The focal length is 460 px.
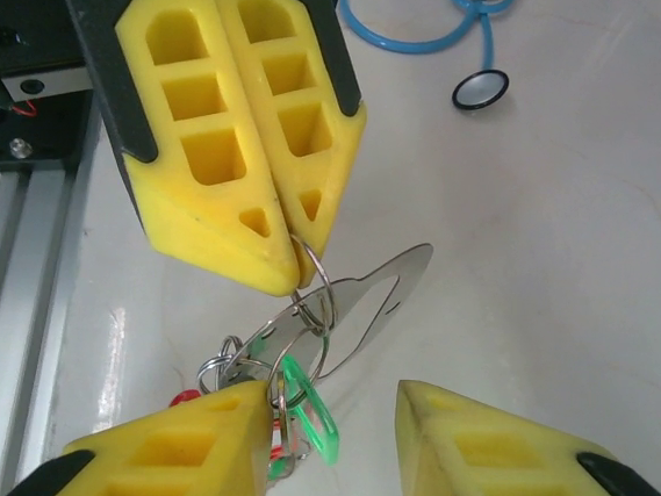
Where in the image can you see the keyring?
[313, 293]

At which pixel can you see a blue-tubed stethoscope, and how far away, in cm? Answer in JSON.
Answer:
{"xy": [479, 90], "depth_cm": 37.2}

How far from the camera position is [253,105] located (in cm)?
9.0

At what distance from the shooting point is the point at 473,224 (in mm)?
320

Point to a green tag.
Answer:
(314,415)

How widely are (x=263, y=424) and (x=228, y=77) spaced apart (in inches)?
2.59

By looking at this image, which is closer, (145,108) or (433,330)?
(145,108)

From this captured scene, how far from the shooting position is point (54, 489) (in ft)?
0.185

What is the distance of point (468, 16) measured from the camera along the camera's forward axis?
430mm

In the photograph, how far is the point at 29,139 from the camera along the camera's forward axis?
1.014 feet

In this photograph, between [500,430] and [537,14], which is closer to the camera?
[500,430]

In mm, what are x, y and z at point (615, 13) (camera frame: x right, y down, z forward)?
(299, -247, 472)

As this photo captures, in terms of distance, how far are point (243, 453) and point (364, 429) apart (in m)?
0.193

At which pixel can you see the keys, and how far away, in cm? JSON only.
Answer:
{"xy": [380, 296], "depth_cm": 28.6}

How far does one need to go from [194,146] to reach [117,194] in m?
0.252

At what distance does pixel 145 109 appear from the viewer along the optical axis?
0.081 metres

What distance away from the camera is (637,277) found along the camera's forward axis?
310 millimetres

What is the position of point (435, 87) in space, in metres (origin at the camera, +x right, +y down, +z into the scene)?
(0.090, -0.137, 0.389)

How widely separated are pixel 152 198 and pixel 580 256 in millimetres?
309

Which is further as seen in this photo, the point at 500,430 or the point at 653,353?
the point at 653,353

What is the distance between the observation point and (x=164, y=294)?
27.5cm
